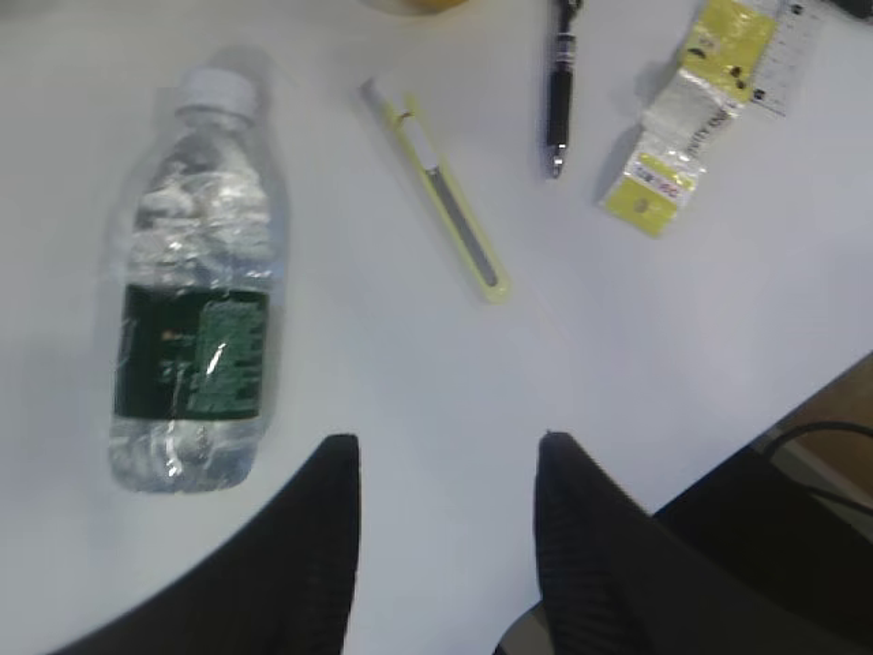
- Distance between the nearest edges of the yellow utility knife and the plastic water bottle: 2.2 in
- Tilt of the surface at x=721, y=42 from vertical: 84 deg
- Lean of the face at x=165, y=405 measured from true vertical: 83 deg
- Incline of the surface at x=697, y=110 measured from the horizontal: 62 deg
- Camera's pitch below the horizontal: 83 deg
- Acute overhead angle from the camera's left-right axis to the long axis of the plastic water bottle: 87 deg
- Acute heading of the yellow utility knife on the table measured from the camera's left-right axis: 59 deg
